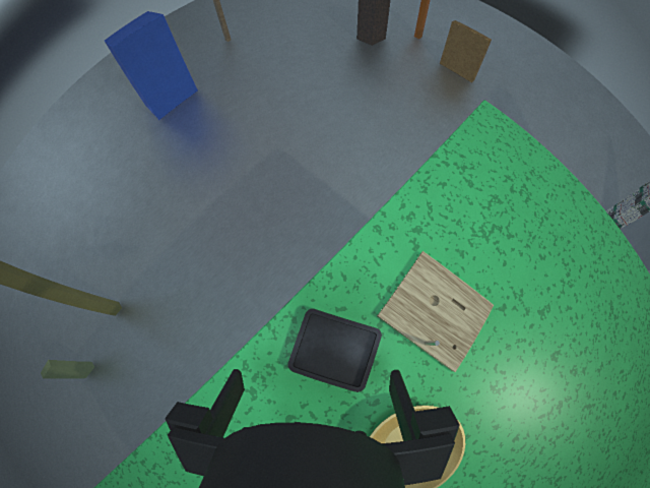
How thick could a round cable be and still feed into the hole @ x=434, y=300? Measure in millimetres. 14
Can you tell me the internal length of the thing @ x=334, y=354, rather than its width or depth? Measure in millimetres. 82
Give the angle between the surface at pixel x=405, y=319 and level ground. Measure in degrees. 0
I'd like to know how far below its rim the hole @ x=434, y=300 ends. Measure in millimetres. 6
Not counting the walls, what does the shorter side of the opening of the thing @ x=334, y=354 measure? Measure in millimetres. 68
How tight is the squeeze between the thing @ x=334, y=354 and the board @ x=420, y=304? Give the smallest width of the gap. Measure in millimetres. 13
